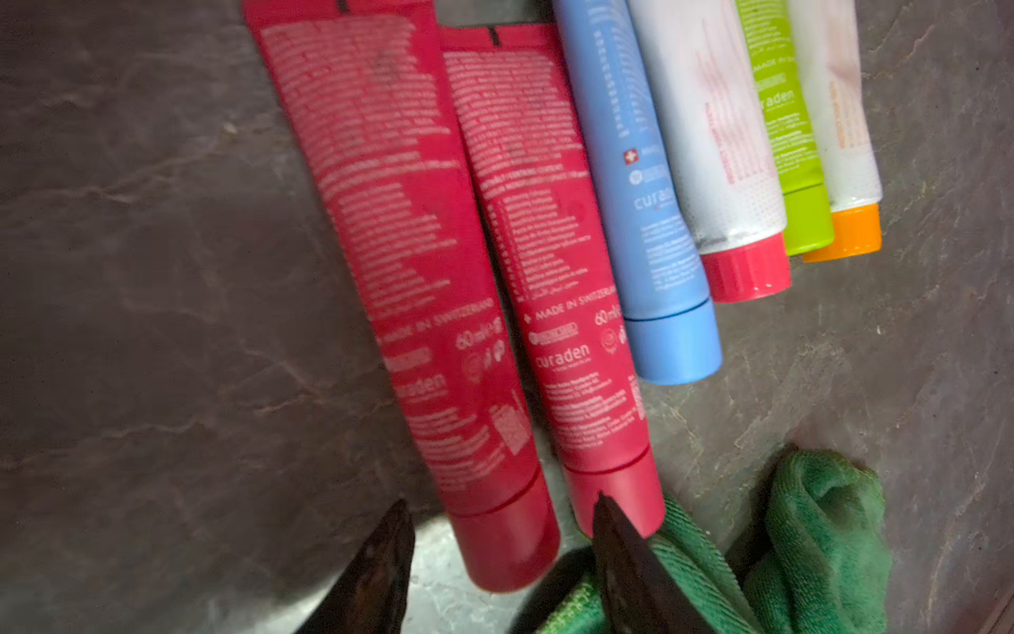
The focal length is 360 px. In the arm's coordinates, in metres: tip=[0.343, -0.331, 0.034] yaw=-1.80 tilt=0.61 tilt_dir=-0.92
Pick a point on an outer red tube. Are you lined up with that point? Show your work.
Outer red tube: pixel (416, 275)
Going straight down, the gripper lands at: (504, 515)
Error right in the picture ≈ -0.023 m
Error up in the picture ≈ 0.059 m
Picture right, in the arm's axes = (cos(yaw), sin(yaw)) = (cos(-1.80), sin(-1.80)) = (-0.227, -0.974)
Picture up, in the arm's axes = (-sin(yaw), cos(yaw)) = (0.974, -0.227)
Move = error right * picture right + error up * picture up = -0.023 * (-0.227, -0.974) + 0.059 * (0.974, -0.227) = (0.063, 0.009) m
Target = tip + move = (0.343, -0.331) + (0.063, 0.009) = (0.406, -0.322) m
Distance to move = sqrt(0.063^2 + 0.009^2) = 0.064 m
Lined up (within 0.02 m)? 0.064 >= 0.02, so no
